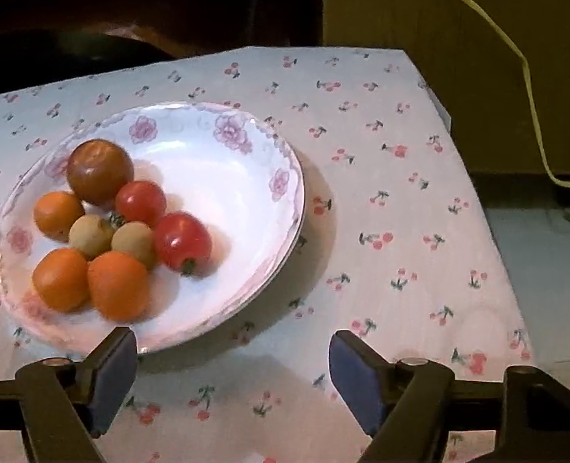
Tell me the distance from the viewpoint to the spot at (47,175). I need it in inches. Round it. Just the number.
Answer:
12
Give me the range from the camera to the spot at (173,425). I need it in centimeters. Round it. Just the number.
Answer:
22
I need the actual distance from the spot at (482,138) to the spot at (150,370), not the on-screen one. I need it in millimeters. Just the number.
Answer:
398
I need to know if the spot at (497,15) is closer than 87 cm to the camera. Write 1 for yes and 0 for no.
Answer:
1
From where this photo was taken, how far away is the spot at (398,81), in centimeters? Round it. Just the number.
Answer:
37
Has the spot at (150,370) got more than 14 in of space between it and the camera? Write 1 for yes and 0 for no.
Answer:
0
